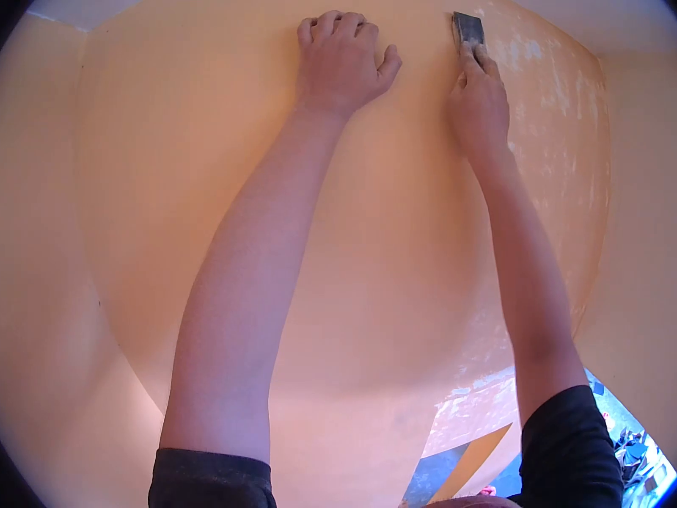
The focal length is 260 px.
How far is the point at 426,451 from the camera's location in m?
0.62

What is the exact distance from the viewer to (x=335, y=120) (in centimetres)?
21.3

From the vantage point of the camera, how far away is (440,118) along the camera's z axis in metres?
0.27

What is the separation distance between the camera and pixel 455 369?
0.41 m

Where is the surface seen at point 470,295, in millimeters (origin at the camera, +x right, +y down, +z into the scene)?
(205, 66, 366)

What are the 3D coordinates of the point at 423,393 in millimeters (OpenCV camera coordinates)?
(158, 266, 426)

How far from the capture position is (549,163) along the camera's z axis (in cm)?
30.0

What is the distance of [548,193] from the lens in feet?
1.03

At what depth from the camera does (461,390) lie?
0.44 metres

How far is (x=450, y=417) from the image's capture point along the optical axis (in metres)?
0.56

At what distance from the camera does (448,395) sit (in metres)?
0.43
